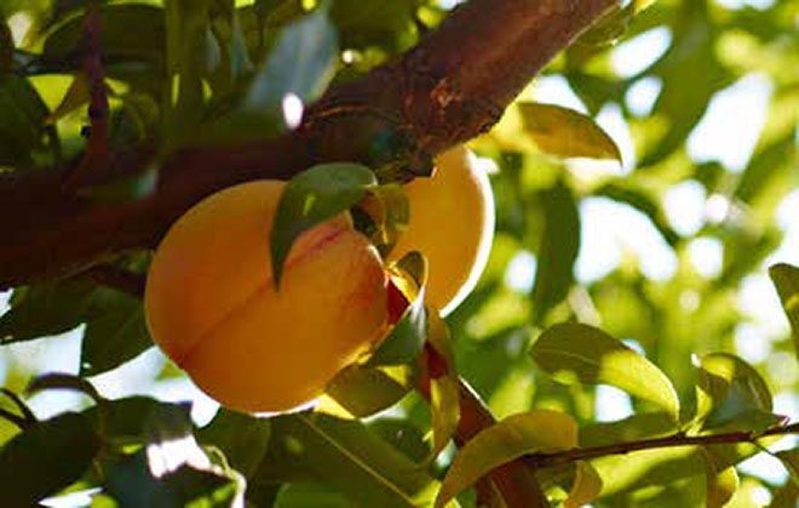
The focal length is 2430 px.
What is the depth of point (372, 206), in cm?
74.3
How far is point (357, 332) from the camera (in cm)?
70.9
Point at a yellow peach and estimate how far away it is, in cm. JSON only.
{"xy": [248, 307], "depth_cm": 70.6}
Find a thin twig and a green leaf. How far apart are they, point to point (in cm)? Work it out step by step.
Thin twig: pixel (118, 279), depth ≈ 77.9 cm
Green leaf: pixel (602, 364), depth ≈ 78.3 cm
Gap in the image plane ≈ 15.8 cm
Depth gap = 78.3 - 77.9 = 0.4 cm
Total distance = √(gap in the image plane² + depth gap²) = √(15.8² + 0.4²) = 15.8 cm
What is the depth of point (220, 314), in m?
0.707
